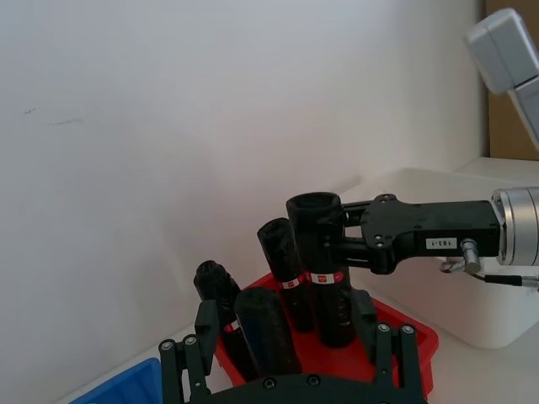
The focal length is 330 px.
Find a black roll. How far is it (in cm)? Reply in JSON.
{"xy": [258, 309], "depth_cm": 27.4}
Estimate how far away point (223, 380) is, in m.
0.423
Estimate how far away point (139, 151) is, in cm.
45.9
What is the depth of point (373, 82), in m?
0.631
